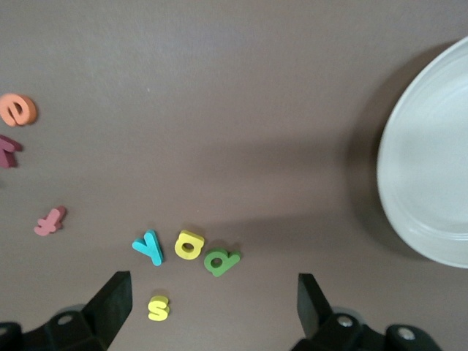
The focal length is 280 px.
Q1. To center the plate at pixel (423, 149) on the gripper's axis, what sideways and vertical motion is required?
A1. Right by 0.171 metres; up by 0.074 metres.

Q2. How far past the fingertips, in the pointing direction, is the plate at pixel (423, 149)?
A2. 0.083 metres.

